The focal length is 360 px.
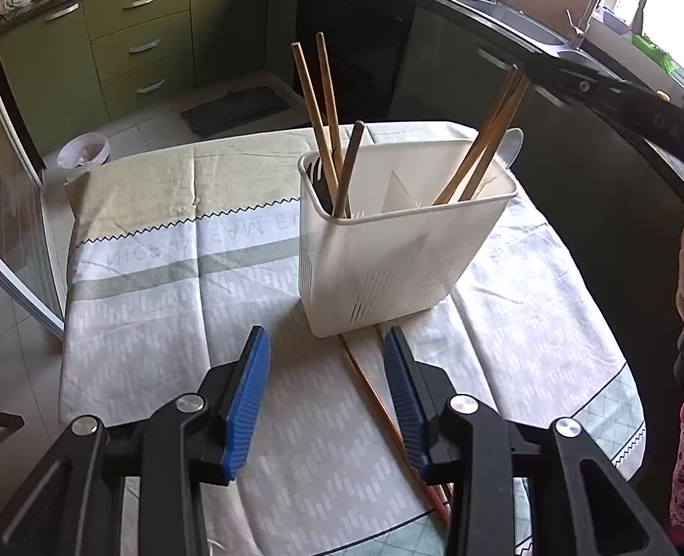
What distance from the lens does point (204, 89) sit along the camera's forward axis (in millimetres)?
1560

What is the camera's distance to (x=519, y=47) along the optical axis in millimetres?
691

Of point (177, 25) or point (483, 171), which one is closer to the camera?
point (483, 171)

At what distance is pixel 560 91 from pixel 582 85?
0.054ft

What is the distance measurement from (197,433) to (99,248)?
340mm

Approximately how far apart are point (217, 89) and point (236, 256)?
167.0 centimetres

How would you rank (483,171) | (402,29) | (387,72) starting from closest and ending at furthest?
1. (483,171)
2. (402,29)
3. (387,72)

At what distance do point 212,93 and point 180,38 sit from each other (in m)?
0.397

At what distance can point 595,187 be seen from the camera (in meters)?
0.736

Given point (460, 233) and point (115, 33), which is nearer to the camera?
point (460, 233)

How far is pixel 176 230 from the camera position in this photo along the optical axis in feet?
1.151

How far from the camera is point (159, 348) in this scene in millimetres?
287

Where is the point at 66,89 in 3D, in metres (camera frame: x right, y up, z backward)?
(-1.180, 0.785, -1.026)

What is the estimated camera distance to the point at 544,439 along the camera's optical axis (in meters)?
0.072

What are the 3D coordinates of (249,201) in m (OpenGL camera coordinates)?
(-0.104, 0.086, -0.387)

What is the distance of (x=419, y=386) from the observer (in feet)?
0.307

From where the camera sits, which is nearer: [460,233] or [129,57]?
[460,233]

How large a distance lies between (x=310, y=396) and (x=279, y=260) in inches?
5.46

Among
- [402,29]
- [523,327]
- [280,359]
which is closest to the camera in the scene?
[280,359]

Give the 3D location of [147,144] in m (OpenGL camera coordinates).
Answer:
(-0.905, 0.608, -1.398)

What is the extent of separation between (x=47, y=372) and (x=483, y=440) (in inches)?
49.28

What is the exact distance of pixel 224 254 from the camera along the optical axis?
0.346 meters

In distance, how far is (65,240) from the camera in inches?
42.80
